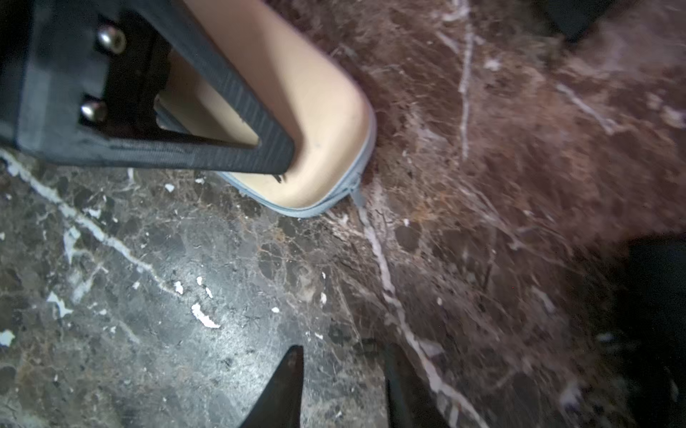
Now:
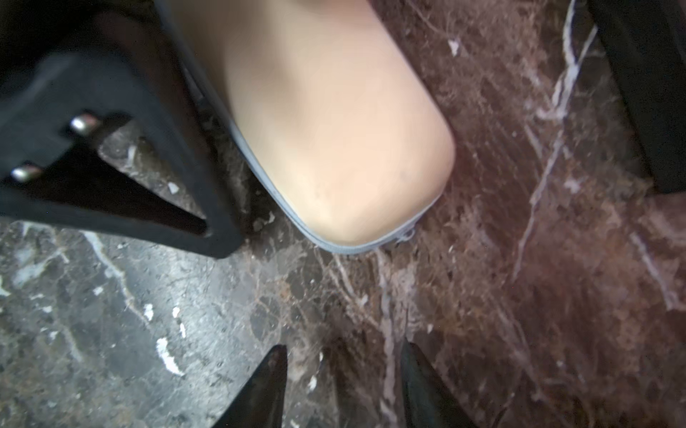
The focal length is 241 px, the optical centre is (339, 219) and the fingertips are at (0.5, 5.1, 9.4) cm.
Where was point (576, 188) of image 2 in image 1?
[496, 65]
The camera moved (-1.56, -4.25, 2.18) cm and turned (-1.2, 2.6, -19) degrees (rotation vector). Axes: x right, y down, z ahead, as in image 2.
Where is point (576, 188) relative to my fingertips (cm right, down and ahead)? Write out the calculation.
Match in image 1: (496, 65)
Lens distortion: small, but non-square pixels can throw off triangulation
Depth by eye ≈ 13.8 cm
Right of the camera = (x - centre x) · depth / focal length = (576 - 339) · 13.8 / 241 = 13.6 cm
Down from the camera = (y - centre y) · depth / focal length = (188 - 219) · 13.8 / 241 = -1.8 cm
From the fingertips = (right, down, depth) - fingertips = (13.6, -1.8, 13.8) - (0.5, 5.1, 9.4) = (13.1, -6.9, 4.4) cm
Between the fingers? no
